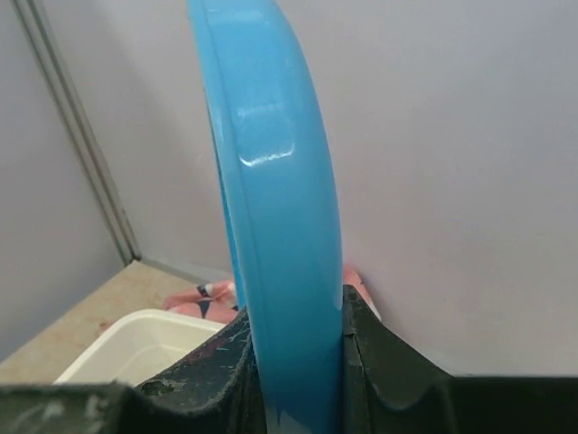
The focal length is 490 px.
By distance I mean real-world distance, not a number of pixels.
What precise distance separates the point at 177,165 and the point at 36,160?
24.4cm

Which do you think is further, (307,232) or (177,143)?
(177,143)

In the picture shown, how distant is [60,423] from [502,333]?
66.6cm

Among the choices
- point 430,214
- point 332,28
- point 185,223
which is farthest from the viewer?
point 185,223

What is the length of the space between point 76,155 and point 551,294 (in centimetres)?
79.9

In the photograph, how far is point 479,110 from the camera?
0.49 meters

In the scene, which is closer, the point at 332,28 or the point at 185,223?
the point at 332,28

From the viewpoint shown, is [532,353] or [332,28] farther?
[532,353]

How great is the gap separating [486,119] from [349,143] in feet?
0.56

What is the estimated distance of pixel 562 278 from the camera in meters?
0.53

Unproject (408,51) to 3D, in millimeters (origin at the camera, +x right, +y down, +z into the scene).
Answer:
(124, -170, 500)

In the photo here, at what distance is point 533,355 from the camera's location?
23.80 inches

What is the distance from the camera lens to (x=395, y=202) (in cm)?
60.7

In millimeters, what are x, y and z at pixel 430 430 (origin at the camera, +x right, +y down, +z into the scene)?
(9, 14, 31)

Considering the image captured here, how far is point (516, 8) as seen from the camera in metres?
0.42

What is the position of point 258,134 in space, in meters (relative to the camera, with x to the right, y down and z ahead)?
(-0.005, -0.014, 0.086)

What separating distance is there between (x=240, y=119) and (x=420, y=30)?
45.1cm

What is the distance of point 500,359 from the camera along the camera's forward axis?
640 millimetres

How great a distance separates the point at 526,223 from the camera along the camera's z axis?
52.1 centimetres

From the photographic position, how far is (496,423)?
0.03 m

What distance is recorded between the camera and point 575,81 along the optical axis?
0.42 metres

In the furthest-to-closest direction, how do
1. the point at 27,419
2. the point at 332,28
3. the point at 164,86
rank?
the point at 164,86 > the point at 332,28 > the point at 27,419

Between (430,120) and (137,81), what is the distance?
0.46m
